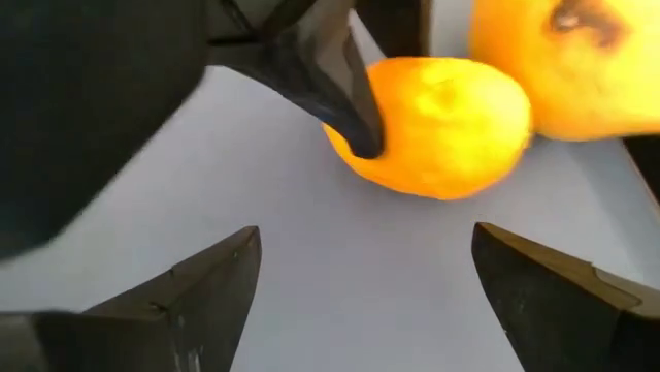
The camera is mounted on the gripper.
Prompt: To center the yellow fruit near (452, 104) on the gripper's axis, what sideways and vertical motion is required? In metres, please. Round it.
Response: right by 0.03 m, then up by 0.04 m

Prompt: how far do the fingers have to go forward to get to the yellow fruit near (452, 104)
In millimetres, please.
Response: roughly 19 mm

